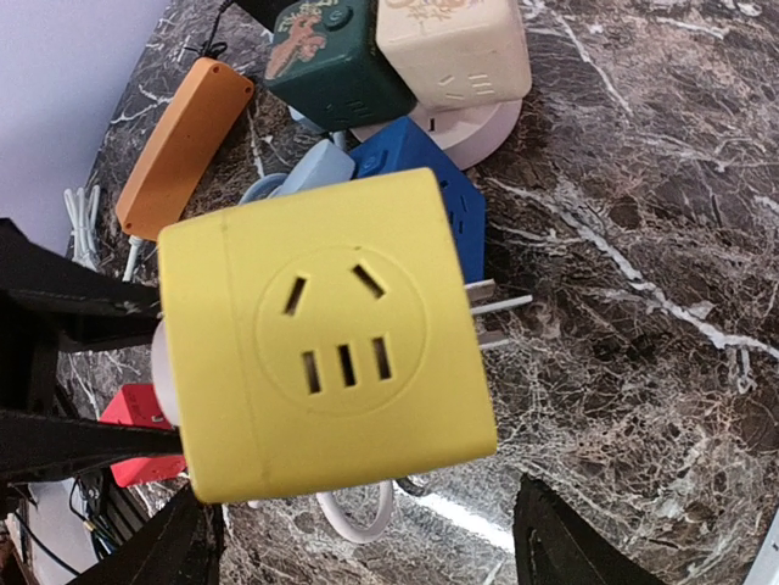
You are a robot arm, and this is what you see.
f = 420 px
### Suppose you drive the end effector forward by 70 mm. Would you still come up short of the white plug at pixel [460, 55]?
Yes.

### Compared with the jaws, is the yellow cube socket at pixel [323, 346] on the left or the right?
Left.

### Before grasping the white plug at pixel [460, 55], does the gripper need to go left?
No.

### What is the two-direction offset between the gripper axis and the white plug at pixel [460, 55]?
Right: 32 mm, up: 110 mm.

